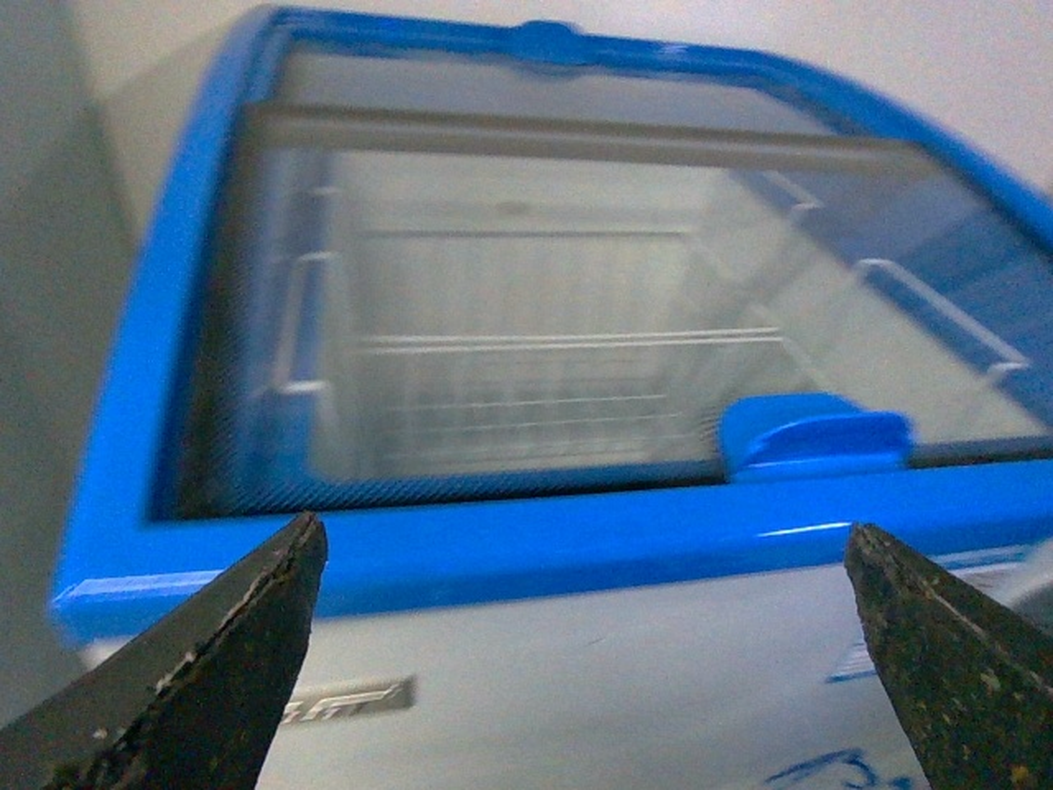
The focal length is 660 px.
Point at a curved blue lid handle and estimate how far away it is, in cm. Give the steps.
Position in the image: (777, 436)
Edges: (719, 440), (910, 427)
Size in pixels = √((910 − 719)² + (440 − 427)²) = 191 px
Real size ≈ 7.8 cm
Depth = focal length × real size / size in pixels = 660 × 7.8 / 191 = 27.0 cm
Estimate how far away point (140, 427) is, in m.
0.22
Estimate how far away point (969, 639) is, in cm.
7.6
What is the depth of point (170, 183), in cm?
30.7
